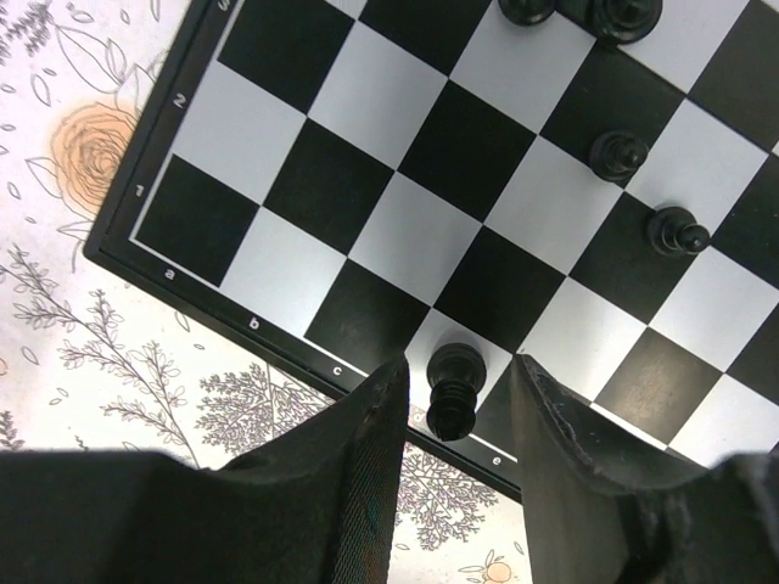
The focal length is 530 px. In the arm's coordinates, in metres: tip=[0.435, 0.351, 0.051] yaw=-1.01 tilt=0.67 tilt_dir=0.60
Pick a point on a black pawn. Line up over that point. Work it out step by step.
Black pawn: pixel (457, 371)
Where the gripper would land: (464, 338)
Gap right in the picture ~ -0.001 m
Gap up in the picture ~ -0.008 m
Picture right, in the arm's axes = (cos(yaw), sin(yaw)) = (cos(-1.01), sin(-1.01)) = (0.532, -0.847)
Picture up, in the arm's axes = (-sin(yaw), cos(yaw)) = (0.847, 0.532)
Move = gap right * picture right + gap up * picture up = -0.001 * (0.532, -0.847) + (-0.008) * (0.847, 0.532) = (-0.007, -0.003) m
New position = tip + move = (0.435, 0.351) + (-0.007, -0.003) = (0.428, 0.348) m
Length of the move = sqrt((-0.007)**2 + (-0.003)**2) = 0.008 m
Lined up to begin with (within 0.02 m)? 0.008 < 0.02, so yes
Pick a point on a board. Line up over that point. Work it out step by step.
Board: pixel (360, 206)
Where the gripper would land: (464, 338)
Gap right in the picture ~ -0.032 m
Gap up in the picture ~ 0.043 m
Picture right, in the arm's axes = (cos(yaw), sin(yaw)) = (cos(-1.01), sin(-1.01)) = (0.532, -0.847)
Picture up, in the arm's axes = (-sin(yaw), cos(yaw)) = (0.847, 0.532)
Move = gap right * picture right + gap up * picture up = -0.032 * (0.532, -0.847) + 0.043 * (0.847, 0.532) = (0.019, 0.050) m
New position = tip + move = (0.435, 0.351) + (0.019, 0.050) = (0.454, 0.401) m
Length of the move = sqrt(0.019**2 + 0.050**2) = 0.053 m
Lined up to begin with (within 0.02 m)? 0.053 >= 0.02, so no
